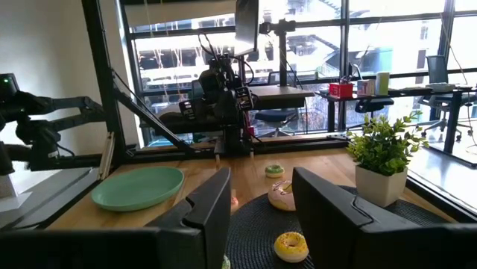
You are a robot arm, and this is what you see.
**What's the forward offset of the pink donut from the fingertips along the tool axis? [mm]**
Approximately 294 mm.

**which way to nudge the arm for the pink donut, left or right**
Right, I think.

**In the eye-in-hand camera, how far vertically is the pink donut from the gripper's approach line? [mm]**
207 mm down.

